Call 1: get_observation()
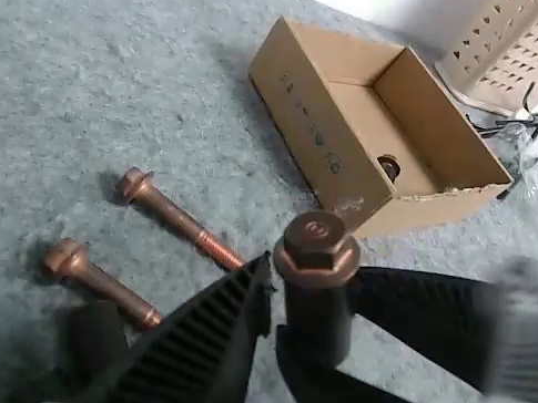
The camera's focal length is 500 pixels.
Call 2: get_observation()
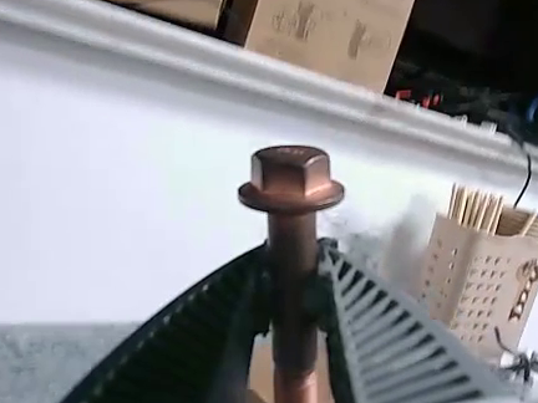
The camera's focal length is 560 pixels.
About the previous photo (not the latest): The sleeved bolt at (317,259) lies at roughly 0.109 metres from the camera.
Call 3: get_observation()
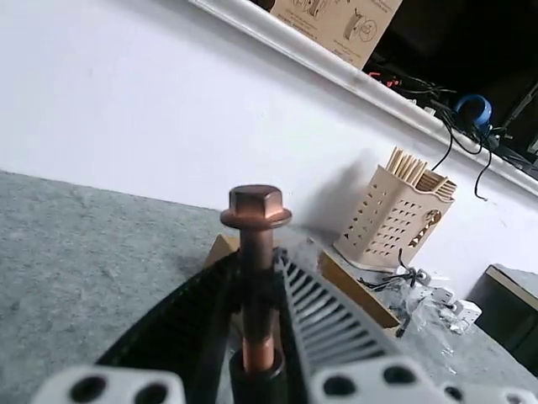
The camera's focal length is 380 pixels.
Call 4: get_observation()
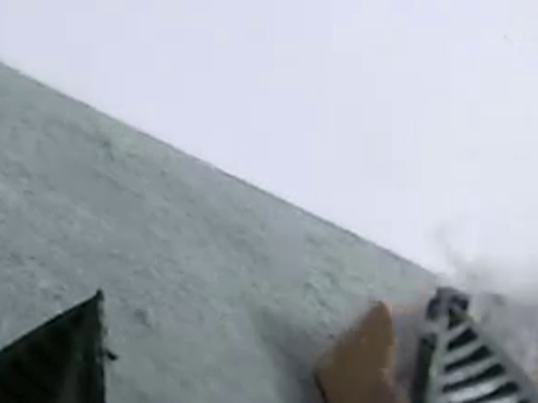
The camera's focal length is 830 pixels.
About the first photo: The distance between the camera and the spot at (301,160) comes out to 0.326 metres.
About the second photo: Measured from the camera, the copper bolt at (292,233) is 0.115 metres away.
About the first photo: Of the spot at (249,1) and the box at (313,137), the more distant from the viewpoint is the spot at (249,1).
